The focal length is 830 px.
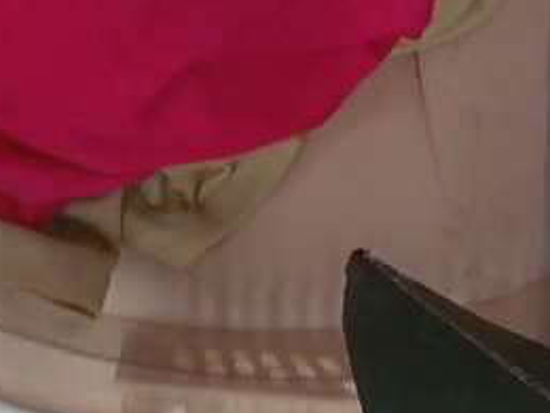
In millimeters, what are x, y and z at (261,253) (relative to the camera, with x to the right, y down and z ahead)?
(-7, 21, 380)

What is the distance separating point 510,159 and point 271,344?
13.8cm

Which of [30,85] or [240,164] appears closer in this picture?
[30,85]

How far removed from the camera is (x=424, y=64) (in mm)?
391

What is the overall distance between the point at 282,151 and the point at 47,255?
116 millimetres

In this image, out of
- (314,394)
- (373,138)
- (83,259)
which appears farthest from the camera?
(373,138)

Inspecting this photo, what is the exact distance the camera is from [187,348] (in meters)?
0.343

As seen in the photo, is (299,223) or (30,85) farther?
(299,223)

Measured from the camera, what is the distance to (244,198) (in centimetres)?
36.5

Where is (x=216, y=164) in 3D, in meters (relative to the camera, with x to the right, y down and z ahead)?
(-0.025, -0.018, 0.356)

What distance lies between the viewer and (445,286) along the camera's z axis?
0.395 meters

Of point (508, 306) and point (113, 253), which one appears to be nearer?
point (113, 253)

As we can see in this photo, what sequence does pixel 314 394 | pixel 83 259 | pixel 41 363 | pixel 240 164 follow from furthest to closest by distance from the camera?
pixel 240 164
pixel 83 259
pixel 314 394
pixel 41 363

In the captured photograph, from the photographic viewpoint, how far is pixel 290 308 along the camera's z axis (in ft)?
1.258

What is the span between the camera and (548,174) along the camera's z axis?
15.90 inches

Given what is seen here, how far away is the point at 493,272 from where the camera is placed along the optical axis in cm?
39.8

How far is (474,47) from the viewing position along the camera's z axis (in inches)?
15.58

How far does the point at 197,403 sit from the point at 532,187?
0.199 m

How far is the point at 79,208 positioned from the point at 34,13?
0.283ft

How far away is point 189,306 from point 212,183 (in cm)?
5.9

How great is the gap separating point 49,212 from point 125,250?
6.3 cm

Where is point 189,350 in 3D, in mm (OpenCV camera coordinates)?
(-35, 58, 339)

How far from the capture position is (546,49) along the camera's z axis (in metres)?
0.403
